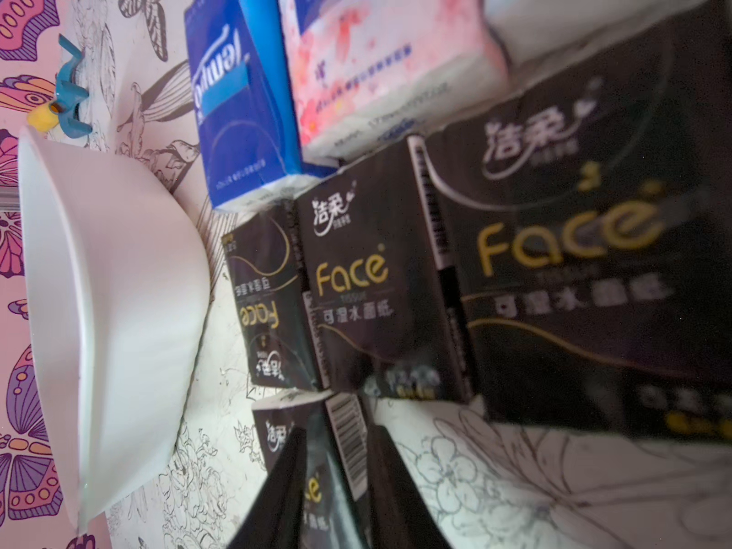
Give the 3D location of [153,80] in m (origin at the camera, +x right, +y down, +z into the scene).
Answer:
(-0.145, -0.123, 0.194)

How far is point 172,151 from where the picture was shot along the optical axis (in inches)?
7.45

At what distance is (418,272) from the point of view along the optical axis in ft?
0.251

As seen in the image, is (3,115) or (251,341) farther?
(3,115)

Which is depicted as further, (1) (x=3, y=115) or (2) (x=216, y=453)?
(1) (x=3, y=115)

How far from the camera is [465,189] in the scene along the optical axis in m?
0.067

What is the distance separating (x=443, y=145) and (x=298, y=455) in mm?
80

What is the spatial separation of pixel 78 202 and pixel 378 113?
139 mm

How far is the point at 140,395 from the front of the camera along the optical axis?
0.166 m

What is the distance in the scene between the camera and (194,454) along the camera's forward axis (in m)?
0.224

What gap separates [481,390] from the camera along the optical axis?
2.81 inches

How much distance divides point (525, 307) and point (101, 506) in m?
0.277

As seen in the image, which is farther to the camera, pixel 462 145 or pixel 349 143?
pixel 349 143

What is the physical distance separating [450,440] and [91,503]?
0.746ft

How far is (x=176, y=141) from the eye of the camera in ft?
0.609

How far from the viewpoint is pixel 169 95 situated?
184mm

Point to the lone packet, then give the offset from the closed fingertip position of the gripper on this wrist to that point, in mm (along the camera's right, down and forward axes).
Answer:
(273, 429), offset (-26, 4, 16)

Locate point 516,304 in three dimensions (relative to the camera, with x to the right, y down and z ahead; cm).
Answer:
(3.0, 0.6, 6.5)
